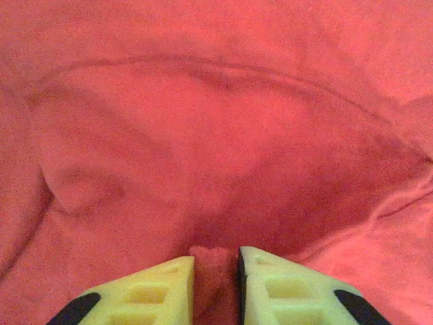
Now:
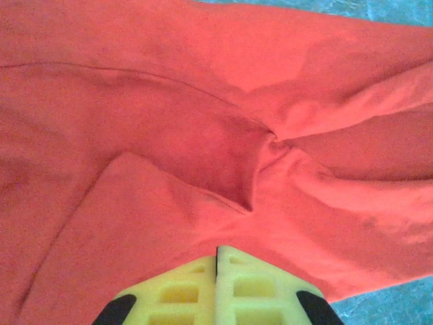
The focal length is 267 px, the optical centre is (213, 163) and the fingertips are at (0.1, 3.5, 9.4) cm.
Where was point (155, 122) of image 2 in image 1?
[278, 136]
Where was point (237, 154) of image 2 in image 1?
[370, 184]
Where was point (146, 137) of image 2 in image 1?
[263, 153]
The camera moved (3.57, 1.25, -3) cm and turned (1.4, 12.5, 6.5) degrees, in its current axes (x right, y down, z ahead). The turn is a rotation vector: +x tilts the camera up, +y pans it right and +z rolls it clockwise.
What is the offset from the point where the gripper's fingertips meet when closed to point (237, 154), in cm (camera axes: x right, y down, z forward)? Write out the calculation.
Match in image 1: (370, 184)
Lens distortion: small
With the camera's turn undone = (370, 184) rotated by (-1.4, -12.5, -6.5) degrees = (301, 175)
Shift in x = 301 - 237 = 64 px
Pixels from centre = 301 - 213 = 88 px
Depth = (focal length * move right - pixels from centre * move ahead) / shift = (267 * 3.57 - 88 * (-3)) / 64 = (953.19 - (-264)) / 64 = 1217.19 / 64 = 19.0 cm
Right of the camera = (x - centre x) * depth / focal length = (237 - 213) * 19.0 / 267 = 1.7 cm
Down from the camera = (y - centre y) * depth / focal length = (154 - 163) * 19.0 / 267 = -0.6 cm
Offset = (right, down, depth) - fingertips = (1.7, -0.6, 19.0) - (0.1, 3.5, 9.4) = (1.6, -4.1, 9.6) cm
If I closed now, would that point be between the fingertips? no
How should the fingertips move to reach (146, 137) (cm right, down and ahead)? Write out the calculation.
Match in image 1: (263, 153)
Lens distortion: small
With the camera's turn undone = (263, 153) rotated by (-1.4, -12.5, -6.5) degrees = (203, 157)
Shift in x = 203 - 146 = 57 px
Pixels from centre = 203 - 213 = -10 px
Depth = (focal length * move right - pixels from centre * move ahead) / shift = (267 * 3.57 - (-10) * (-3)) / 57 = (953.19 - 30) / 57 = 923.19 / 57 = 16.2 cm
Right of the camera = (x - centre x) * depth / focal length = (146 - 213) * 16.2 / 267 = -4.1 cm
Down from the camera = (y - centre y) * depth / focal length = (137 - 163) * 16.2 / 267 = -1.6 cm
Offset = (right, down, depth) - fingertips = (-4.1, -1.6, 16.2) - (0.1, 3.5, 9.4) = (-4.2, -5.1, 6.8) cm
If I closed now, would that point be between the fingertips? no
